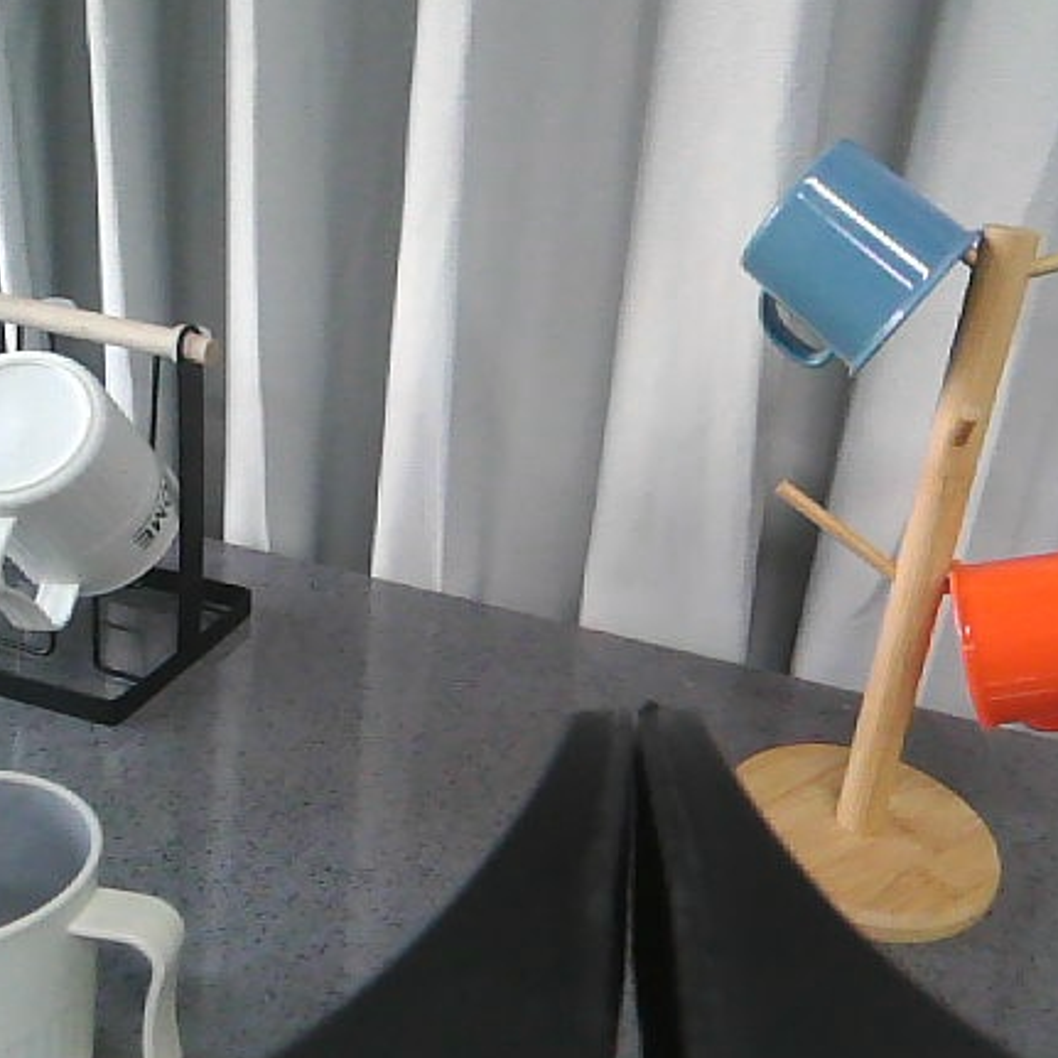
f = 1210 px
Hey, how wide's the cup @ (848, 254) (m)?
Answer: 0.086 m.
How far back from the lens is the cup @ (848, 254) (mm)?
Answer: 473 mm.
